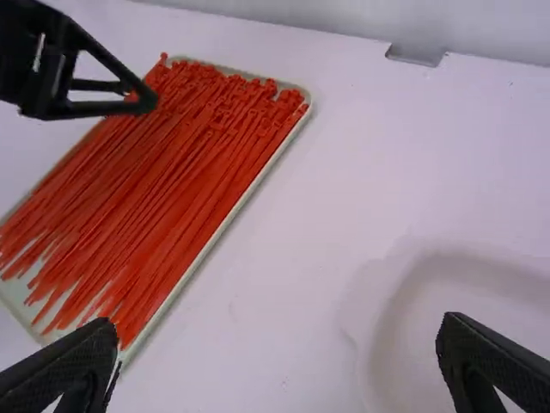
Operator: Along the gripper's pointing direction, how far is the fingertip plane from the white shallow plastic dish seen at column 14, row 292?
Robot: 208 millimeters
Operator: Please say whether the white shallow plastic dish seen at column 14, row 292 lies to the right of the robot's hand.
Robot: nope
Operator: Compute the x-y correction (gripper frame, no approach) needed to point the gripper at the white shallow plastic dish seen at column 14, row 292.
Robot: left by 279 millimeters and down by 159 millimeters
